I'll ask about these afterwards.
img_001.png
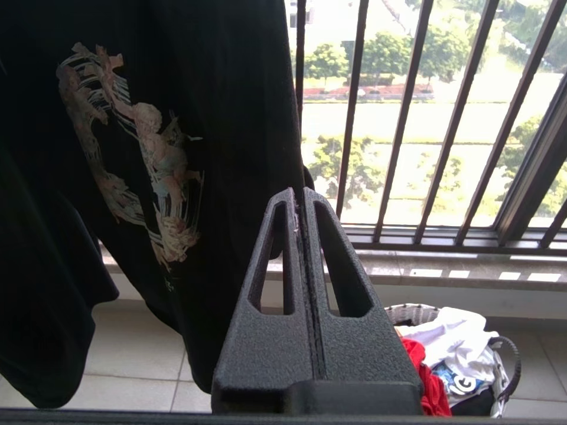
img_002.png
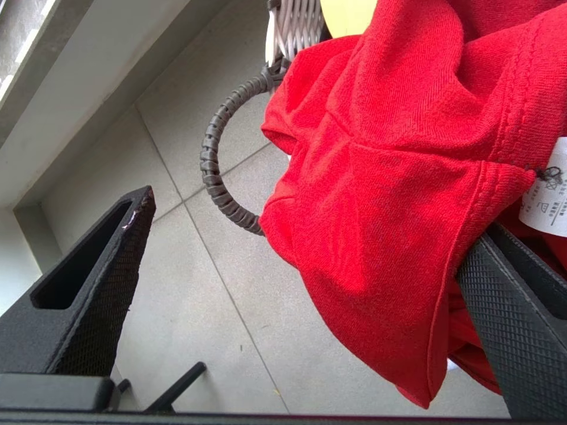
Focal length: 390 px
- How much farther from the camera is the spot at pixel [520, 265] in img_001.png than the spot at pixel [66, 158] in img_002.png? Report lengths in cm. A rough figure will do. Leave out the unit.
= 30
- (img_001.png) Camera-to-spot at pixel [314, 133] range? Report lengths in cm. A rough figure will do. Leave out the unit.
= 100
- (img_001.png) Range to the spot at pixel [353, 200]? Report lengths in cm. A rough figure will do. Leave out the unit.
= 115
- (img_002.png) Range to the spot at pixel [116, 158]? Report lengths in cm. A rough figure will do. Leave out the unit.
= 86
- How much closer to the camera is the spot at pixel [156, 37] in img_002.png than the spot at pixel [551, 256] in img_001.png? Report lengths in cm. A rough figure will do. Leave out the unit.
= 58
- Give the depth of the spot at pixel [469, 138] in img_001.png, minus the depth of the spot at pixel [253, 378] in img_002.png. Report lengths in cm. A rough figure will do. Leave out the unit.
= 16
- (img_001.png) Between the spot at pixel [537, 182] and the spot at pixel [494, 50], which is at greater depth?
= spot at pixel [537, 182]
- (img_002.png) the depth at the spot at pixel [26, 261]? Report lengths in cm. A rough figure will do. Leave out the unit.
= 107
